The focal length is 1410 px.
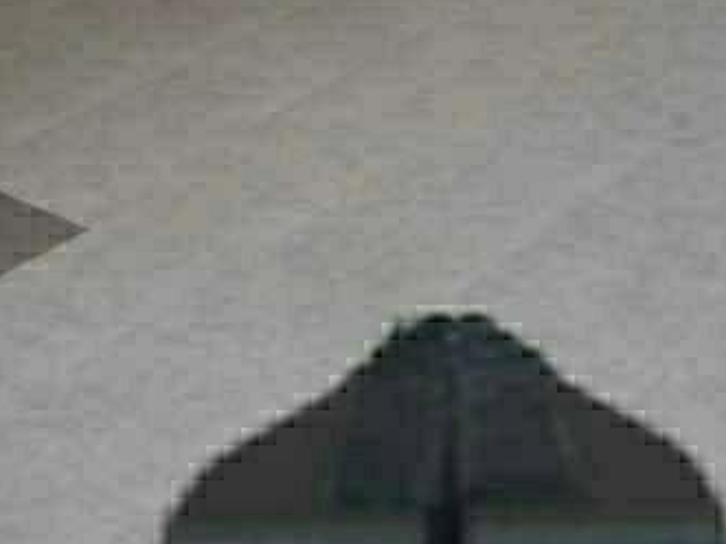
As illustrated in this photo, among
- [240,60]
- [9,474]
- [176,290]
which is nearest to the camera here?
[9,474]

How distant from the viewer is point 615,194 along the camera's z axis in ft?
8.261

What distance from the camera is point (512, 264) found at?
2.365 metres

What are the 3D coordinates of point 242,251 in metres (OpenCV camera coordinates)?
(-0.211, -0.037, 2.536)

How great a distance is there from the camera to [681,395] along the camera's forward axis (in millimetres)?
1988

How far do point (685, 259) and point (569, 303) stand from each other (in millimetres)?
223

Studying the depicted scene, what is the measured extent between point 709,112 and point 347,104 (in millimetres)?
762

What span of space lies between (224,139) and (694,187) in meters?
0.985

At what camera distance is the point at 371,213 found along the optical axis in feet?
8.478

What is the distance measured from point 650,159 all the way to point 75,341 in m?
1.079

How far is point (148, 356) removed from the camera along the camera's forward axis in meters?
2.286

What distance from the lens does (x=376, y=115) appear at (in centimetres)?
295.3

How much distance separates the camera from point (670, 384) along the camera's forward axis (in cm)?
201.4

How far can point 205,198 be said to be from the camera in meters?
2.734

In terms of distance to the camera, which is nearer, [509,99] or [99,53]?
[509,99]

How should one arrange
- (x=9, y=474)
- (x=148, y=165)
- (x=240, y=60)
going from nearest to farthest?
(x=9, y=474) → (x=148, y=165) → (x=240, y=60)

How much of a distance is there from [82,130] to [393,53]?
0.702 m

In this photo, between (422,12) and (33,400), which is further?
(422,12)

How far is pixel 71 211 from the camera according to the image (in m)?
2.762

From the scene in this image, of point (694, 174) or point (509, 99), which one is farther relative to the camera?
point (509, 99)

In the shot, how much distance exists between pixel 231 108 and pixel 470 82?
515 mm

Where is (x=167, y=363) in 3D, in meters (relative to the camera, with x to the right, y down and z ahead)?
(-0.303, 0.142, 2.257)

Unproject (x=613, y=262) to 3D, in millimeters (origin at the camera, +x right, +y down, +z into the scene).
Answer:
(411, -16, 2326)
